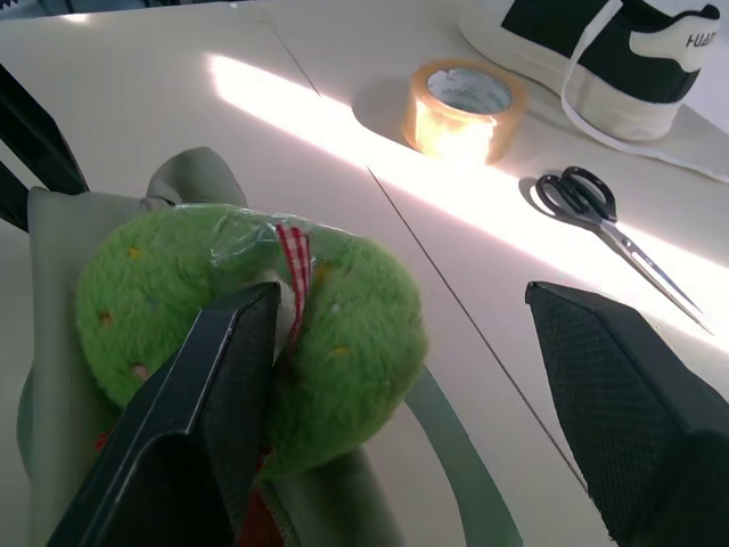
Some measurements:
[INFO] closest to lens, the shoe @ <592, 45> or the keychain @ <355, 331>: keychain
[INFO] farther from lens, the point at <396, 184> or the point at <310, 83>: point at <310, 83>
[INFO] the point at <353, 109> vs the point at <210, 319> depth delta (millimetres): 345
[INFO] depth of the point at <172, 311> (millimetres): 93
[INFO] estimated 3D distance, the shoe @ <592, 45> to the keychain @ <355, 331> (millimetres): 434
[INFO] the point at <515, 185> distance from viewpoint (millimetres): 372
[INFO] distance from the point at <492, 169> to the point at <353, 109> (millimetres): 140
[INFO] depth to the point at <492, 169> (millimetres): 383
